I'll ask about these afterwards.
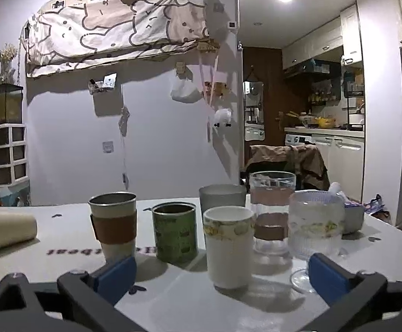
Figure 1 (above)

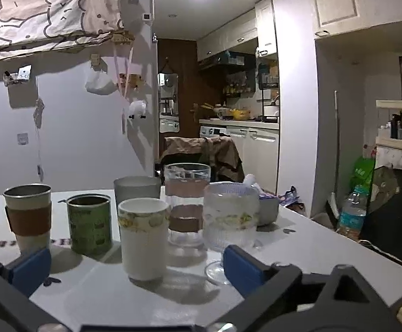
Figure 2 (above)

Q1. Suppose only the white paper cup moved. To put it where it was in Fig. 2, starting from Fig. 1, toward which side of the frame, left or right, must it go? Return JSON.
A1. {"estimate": "left"}

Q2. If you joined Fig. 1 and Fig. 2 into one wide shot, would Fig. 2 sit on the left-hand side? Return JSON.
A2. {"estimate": "no"}

